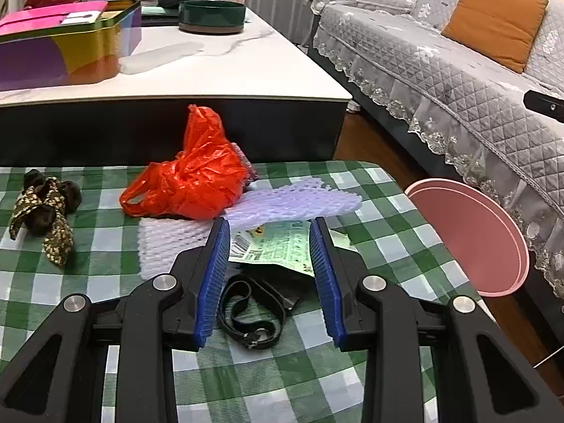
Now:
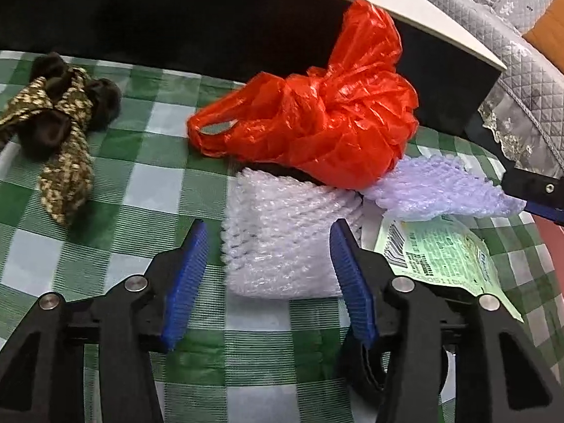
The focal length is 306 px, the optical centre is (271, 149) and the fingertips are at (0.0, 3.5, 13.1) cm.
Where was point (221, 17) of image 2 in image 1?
[127, 127]
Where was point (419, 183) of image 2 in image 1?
[254, 206]
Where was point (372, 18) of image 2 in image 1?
[197, 117]
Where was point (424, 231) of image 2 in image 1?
[272, 236]
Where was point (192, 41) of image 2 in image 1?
[117, 143]
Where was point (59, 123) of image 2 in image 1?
[48, 212]
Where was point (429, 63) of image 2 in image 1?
[291, 112]
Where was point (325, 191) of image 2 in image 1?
[192, 223]
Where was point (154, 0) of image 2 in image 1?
[85, 124]
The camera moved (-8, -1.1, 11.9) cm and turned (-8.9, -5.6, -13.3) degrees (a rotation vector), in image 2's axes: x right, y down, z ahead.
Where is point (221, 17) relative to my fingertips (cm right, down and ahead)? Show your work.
Same point in image 1: (127, 127)
Lens distortion: too large to triangulate
Depth: about 20.3 cm
Right of the camera: about -3.6 cm
Down from the camera: about -9.5 cm
From the fingertips = (right, down, depth) - fingertips = (-3.6, -9.5, 20.3) - (0.0, 3.5, 13.1) = (-3.6, -13.0, 7.2) cm
Between the fingers? no
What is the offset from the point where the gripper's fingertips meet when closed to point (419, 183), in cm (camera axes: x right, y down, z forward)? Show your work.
Same point in image 1: (254, 206)
Lens distortion: too large to triangulate
Depth: about 15.5 cm
Right of the camera: about 8.3 cm
Down from the camera: about 1.9 cm
From the fingertips = (right, down, depth) - fingertips = (8.3, 1.9, 15.5) - (0.0, 3.5, 13.1) = (8.3, -1.6, 2.4) cm
Between the fingers? no
